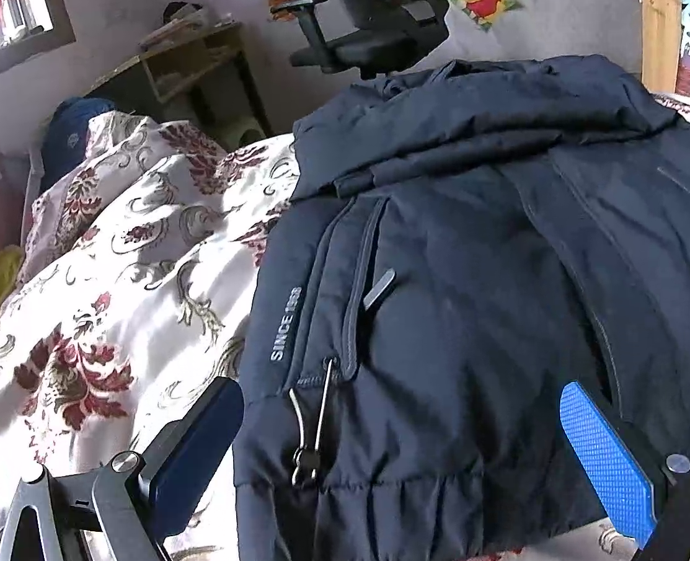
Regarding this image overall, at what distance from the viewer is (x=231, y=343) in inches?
10.82

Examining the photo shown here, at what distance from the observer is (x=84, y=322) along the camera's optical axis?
31.4cm

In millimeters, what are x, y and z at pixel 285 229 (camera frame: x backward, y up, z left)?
(-317, 43, 51)

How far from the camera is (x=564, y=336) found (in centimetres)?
17.3

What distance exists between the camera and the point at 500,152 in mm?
333

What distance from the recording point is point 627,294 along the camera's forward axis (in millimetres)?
199

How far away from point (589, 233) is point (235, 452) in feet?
0.93

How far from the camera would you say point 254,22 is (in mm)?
1560

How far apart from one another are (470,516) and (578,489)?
0.07 metres

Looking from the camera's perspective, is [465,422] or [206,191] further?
[206,191]

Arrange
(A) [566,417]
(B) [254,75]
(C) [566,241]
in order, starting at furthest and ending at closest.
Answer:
(B) [254,75], (C) [566,241], (A) [566,417]

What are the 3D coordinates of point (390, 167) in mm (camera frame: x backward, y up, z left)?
(-350, 109, -42)

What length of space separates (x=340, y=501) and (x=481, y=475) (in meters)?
0.06

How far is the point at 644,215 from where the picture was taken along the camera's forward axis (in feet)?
0.76

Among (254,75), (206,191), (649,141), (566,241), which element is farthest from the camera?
(254,75)

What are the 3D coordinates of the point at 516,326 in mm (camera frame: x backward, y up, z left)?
(-177, -24, -86)

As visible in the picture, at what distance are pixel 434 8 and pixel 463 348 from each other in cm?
121.5

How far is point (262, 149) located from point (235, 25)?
4.589ft

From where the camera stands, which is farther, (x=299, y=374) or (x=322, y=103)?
(x=322, y=103)

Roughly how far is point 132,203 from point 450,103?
1.307 feet

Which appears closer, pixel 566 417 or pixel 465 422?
pixel 566 417

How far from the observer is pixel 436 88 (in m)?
0.37

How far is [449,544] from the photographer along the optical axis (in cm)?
12.9
